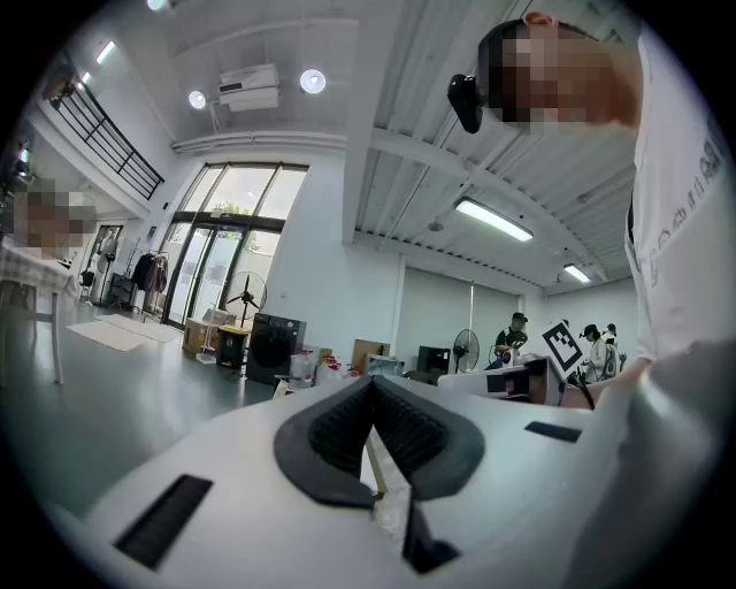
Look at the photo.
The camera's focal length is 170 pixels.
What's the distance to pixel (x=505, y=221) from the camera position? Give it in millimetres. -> roughly 1589 mm
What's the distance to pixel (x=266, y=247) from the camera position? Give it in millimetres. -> roughly 3136 mm
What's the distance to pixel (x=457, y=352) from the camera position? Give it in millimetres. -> roughly 2759 mm
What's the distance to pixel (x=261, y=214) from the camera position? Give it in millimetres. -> roughly 3269 mm
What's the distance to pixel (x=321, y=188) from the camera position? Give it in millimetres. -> roughly 3221 mm
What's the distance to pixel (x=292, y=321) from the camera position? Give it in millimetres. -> roughly 1984 mm
